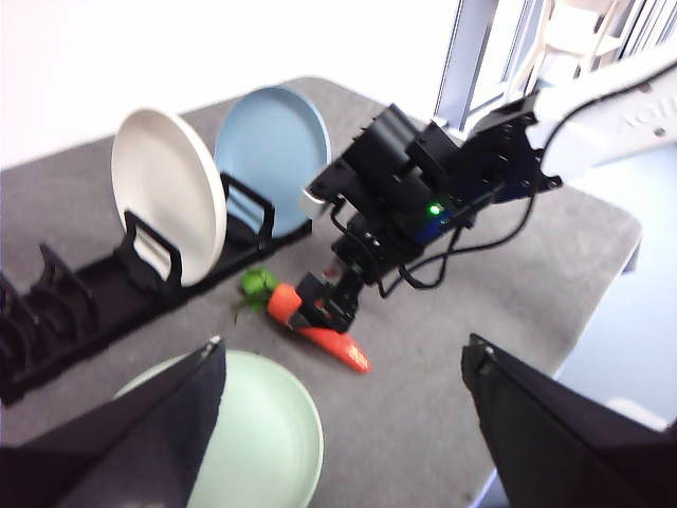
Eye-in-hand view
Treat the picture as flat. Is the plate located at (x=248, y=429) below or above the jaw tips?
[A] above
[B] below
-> [B] below
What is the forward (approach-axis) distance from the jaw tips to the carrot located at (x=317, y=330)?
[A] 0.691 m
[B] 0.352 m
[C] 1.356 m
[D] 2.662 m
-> [B] 0.352 m
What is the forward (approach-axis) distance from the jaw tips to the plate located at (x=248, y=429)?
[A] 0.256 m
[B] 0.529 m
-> [A] 0.256 m
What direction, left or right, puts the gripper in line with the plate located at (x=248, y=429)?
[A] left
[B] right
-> [A] left
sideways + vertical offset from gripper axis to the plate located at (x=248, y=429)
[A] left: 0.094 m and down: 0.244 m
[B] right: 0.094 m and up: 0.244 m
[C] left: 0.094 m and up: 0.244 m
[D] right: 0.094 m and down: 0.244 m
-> [A] left: 0.094 m and down: 0.244 m
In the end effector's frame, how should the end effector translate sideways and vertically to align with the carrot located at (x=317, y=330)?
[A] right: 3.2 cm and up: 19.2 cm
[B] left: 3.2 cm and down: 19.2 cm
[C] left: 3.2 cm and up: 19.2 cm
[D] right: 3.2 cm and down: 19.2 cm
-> [B] left: 3.2 cm and down: 19.2 cm
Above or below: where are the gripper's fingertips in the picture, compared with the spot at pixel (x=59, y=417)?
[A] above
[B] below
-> [A] above
